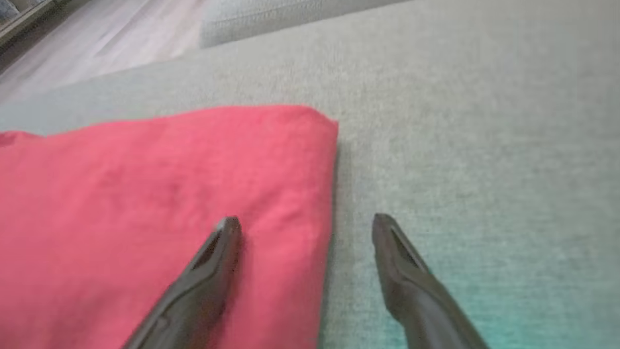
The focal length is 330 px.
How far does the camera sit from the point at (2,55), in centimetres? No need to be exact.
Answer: 209cm
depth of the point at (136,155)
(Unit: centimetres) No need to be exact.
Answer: 12cm
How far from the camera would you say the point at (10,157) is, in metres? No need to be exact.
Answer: 0.13m
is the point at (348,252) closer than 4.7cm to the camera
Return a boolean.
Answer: False
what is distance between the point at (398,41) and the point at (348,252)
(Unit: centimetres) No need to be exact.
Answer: 16cm
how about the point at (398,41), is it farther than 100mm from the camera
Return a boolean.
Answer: True
